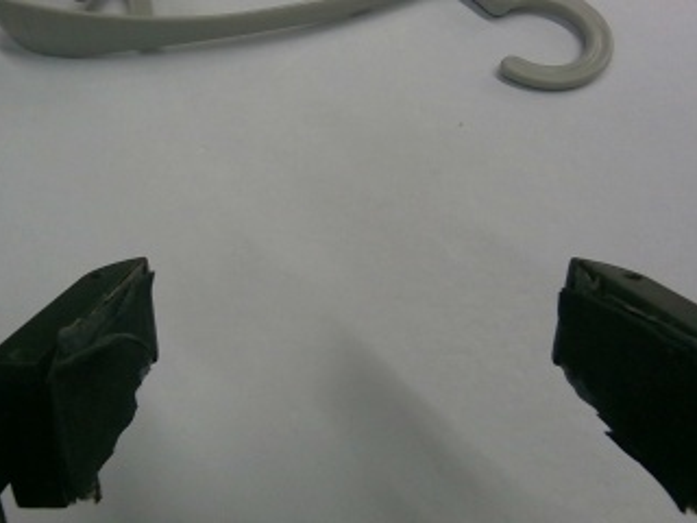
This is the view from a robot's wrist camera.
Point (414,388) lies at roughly 15 centimeters from the camera.
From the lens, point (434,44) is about 23 centimeters away.
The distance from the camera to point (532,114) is 21 centimeters.
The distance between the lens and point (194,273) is 17 centimeters.
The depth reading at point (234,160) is 19 centimeters.
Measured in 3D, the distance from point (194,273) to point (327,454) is 8 centimeters.
